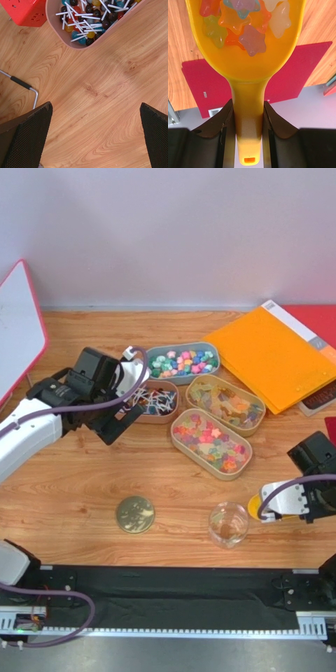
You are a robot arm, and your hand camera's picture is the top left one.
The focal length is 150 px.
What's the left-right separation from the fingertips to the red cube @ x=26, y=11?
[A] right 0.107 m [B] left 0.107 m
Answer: [B]
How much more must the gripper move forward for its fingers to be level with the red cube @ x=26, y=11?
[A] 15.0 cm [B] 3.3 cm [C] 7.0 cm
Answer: [A]
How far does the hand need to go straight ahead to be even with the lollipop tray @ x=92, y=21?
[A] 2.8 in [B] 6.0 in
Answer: [B]
